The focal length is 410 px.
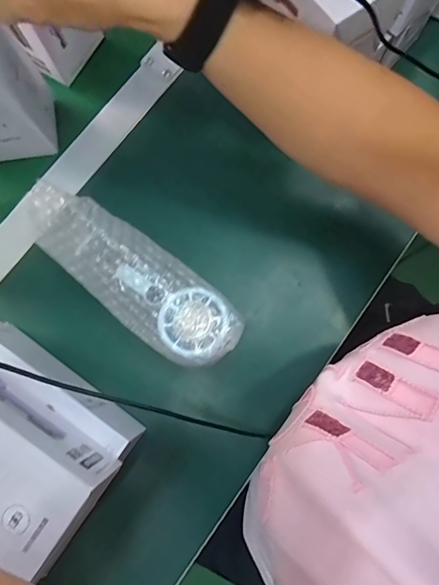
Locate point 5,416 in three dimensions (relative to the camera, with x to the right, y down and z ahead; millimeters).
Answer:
(-130, 75, 251)

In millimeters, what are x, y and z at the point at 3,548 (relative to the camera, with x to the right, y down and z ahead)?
(-118, 139, 225)

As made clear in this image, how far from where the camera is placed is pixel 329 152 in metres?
0.289

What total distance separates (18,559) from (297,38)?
13.37 inches

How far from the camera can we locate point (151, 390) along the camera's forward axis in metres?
0.397

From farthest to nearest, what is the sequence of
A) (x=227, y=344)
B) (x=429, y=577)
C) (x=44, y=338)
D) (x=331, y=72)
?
(x=44, y=338), (x=227, y=344), (x=331, y=72), (x=429, y=577)

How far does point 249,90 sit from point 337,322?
0.222m

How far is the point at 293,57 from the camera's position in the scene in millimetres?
251

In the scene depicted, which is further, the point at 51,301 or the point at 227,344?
the point at 51,301

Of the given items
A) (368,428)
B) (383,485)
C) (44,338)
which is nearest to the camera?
(383,485)

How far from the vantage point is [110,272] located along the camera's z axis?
33.2 cm

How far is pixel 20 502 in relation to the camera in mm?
230

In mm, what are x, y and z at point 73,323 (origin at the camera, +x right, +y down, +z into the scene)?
(-137, 29, 389)

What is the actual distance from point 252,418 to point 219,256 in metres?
0.163

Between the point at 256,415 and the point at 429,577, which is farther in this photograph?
the point at 256,415

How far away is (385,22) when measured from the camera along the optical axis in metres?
0.352

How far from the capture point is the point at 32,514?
0.751 feet

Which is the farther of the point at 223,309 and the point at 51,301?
the point at 51,301

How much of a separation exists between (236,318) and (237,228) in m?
0.119

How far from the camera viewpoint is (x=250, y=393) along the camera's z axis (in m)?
0.409

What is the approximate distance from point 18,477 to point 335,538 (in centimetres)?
17.4

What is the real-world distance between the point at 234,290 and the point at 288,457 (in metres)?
0.204

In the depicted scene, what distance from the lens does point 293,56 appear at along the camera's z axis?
25.1cm
